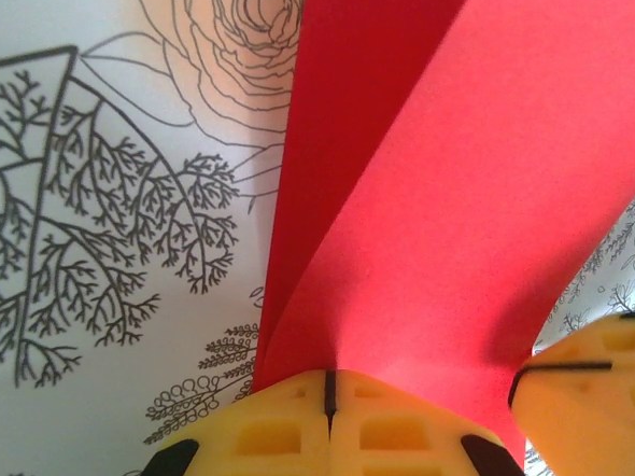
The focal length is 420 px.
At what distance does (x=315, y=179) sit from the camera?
73 mm

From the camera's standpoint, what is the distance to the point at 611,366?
0.330 ft

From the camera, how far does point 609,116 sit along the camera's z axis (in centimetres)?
9.8

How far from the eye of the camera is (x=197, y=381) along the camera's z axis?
0.077 meters

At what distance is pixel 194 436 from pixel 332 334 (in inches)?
1.29

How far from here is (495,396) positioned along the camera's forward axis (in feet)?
0.421

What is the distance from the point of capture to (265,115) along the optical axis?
0.224ft

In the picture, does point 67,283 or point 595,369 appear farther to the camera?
point 595,369

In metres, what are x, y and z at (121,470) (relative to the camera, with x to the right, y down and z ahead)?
(-0.035, 0.041, 0.074)

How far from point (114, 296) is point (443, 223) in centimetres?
6.4

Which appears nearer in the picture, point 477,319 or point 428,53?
point 428,53

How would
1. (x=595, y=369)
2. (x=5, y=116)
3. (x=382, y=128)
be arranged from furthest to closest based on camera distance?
(x=595, y=369) → (x=382, y=128) → (x=5, y=116)

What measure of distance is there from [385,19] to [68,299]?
0.064 meters

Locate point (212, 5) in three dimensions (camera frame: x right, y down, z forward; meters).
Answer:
(-0.015, -0.033, 0.059)

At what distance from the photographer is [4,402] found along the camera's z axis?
0.061 metres

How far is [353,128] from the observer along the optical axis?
0.071m

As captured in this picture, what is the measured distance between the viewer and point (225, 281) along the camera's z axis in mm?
74

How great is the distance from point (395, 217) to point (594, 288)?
4.49 inches

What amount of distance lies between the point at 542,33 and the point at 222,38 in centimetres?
5.9

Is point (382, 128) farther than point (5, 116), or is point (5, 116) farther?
point (382, 128)

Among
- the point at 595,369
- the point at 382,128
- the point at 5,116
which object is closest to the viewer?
the point at 5,116

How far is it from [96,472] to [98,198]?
48mm

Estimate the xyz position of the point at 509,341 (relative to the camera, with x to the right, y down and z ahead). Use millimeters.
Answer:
(57, 31, 122)
